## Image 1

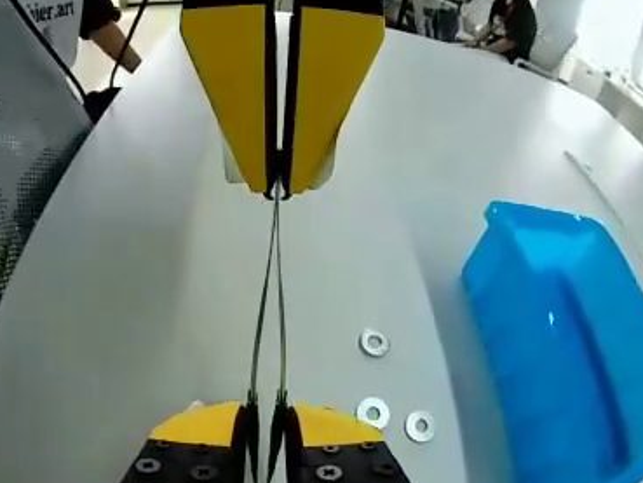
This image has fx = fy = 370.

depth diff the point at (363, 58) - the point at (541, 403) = -0.057 meters
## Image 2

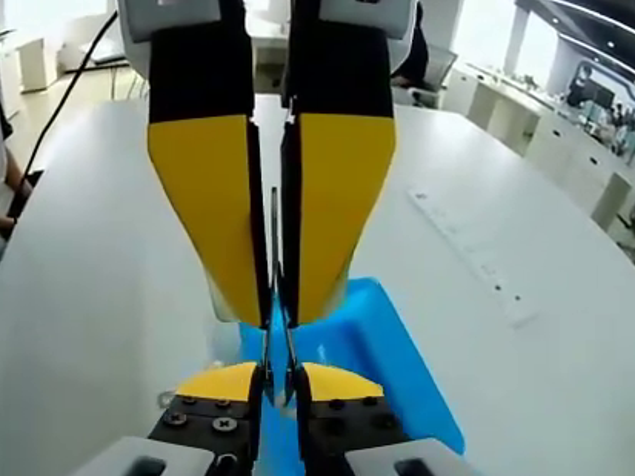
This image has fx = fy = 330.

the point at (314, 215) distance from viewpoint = 0.067 meters
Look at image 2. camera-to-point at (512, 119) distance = 2.557 meters
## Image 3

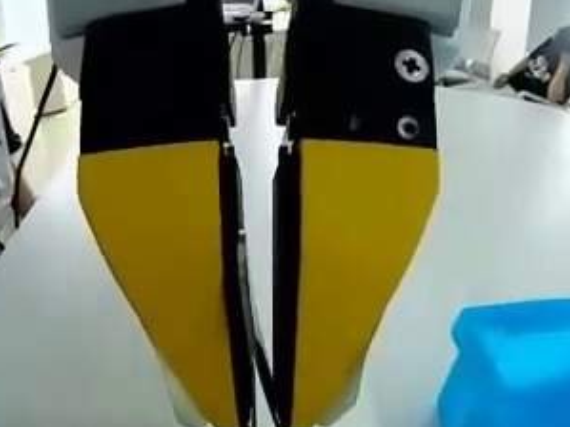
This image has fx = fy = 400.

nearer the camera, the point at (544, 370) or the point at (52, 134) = the point at (544, 370)
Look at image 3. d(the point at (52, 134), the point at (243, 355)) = 3.776 meters
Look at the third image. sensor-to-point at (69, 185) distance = 0.361 meters
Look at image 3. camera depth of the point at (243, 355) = 0.059 meters
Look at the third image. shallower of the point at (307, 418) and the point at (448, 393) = the point at (307, 418)
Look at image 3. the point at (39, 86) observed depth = 3.412 meters
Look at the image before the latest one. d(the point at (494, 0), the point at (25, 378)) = 5.607 meters
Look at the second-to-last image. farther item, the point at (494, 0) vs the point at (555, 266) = the point at (494, 0)
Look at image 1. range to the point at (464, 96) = 0.474 meters
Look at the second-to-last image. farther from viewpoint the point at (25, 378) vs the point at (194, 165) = the point at (25, 378)
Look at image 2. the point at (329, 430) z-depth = 0.069 meters
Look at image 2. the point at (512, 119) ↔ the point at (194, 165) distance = 3.333 meters
